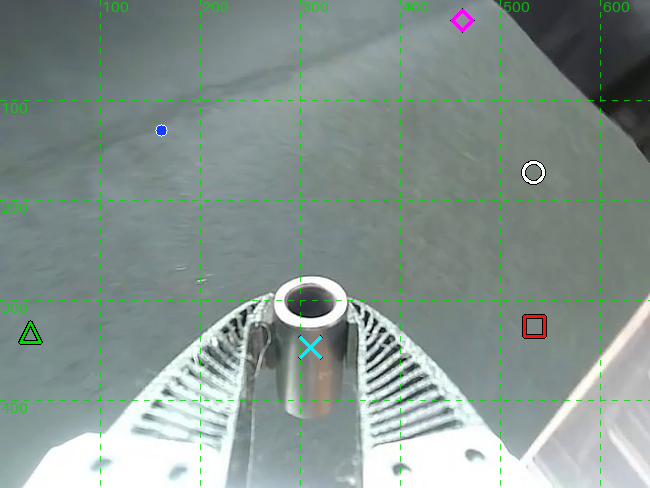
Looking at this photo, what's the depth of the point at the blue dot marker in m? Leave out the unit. 0.293
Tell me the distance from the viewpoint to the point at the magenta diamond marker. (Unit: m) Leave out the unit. 0.438
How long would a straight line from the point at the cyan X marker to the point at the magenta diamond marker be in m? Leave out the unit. 0.417
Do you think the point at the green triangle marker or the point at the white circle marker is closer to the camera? point at the green triangle marker
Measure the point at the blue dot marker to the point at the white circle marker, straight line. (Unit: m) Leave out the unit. 0.282
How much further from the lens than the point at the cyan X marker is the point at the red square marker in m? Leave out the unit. 0.187
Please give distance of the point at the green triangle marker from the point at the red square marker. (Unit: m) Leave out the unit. 0.294
